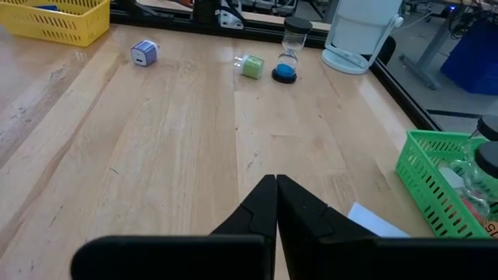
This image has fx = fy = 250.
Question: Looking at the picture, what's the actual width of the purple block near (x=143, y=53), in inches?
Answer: 1.6 in

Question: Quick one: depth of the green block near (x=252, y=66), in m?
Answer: 0.428 m

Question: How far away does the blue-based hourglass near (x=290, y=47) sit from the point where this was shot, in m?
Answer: 0.416 m

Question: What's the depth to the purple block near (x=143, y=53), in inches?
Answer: 15.8 in

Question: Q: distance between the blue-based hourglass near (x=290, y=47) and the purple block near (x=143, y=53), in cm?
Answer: 23.8 cm

